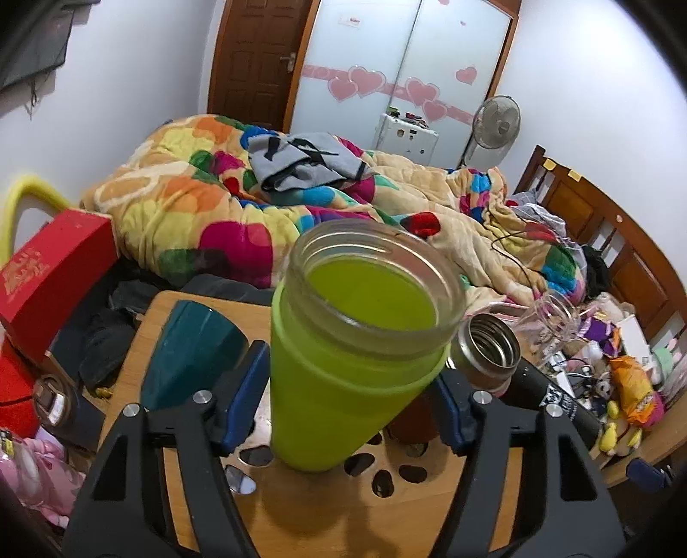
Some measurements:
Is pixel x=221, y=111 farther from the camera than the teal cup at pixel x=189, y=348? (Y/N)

Y

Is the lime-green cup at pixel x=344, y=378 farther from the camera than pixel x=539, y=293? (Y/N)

N

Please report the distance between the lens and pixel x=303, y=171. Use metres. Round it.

Pixel x=303, y=171 sits about 0.61 metres away.

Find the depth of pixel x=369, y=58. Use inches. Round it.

Somewhere near 56 inches.

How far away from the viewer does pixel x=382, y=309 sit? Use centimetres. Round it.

Somewhere near 10 centimetres.

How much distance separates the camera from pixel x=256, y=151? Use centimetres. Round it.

Depth: 67 centimetres.

